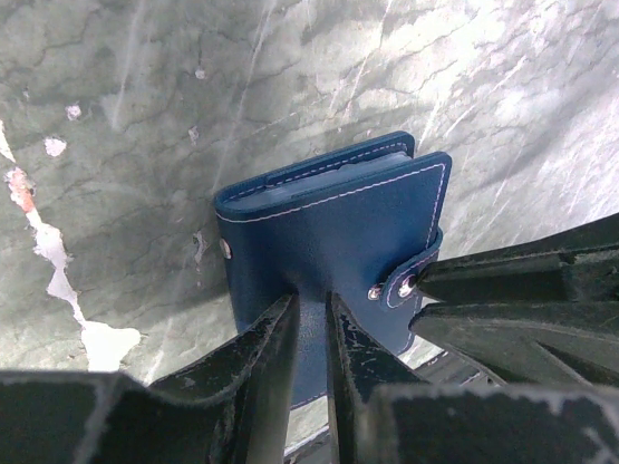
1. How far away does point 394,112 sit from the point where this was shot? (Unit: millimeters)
147 mm.
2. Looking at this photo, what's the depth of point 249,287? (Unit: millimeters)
134 mm.
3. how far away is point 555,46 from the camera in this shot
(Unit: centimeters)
18.0 cm.
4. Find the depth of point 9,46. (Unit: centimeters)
8.3 cm.
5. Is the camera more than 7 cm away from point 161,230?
Yes.
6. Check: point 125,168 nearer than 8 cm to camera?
No.
